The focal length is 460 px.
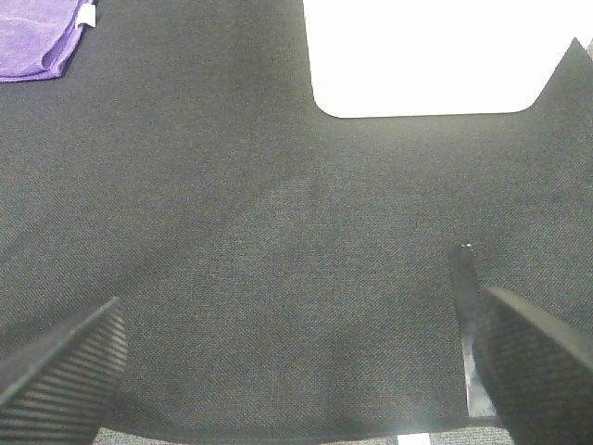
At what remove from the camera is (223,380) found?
0.314 m

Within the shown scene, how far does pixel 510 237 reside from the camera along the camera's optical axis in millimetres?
379

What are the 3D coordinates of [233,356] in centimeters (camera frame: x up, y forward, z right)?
(-10.4, 32.4, -4.4)

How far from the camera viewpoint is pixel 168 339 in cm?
33.1

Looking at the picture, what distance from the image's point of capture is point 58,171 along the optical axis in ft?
1.398

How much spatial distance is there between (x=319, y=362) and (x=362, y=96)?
24.5 centimetres

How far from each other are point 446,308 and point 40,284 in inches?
12.08

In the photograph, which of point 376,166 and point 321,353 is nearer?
point 321,353

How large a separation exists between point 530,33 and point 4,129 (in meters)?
0.483

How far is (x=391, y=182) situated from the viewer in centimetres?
41.6

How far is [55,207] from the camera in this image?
40.2 cm

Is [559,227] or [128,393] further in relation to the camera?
[559,227]

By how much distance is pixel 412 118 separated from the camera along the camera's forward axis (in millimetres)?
462

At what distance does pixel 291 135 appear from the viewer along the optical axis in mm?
452

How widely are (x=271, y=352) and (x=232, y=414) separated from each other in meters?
0.047

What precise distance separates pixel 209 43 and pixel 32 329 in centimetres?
36.1

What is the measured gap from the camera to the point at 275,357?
0.324 metres

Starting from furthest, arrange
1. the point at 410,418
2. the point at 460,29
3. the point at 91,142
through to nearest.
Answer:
the point at 91,142
the point at 460,29
the point at 410,418

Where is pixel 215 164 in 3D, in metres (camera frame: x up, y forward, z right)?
(0.039, 0.431, -0.076)

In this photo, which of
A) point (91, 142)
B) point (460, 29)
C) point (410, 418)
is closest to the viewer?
point (410, 418)

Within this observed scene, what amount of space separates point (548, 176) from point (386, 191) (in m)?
0.145

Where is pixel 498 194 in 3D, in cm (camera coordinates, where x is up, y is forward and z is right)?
(1.1, 40.6, 17.5)
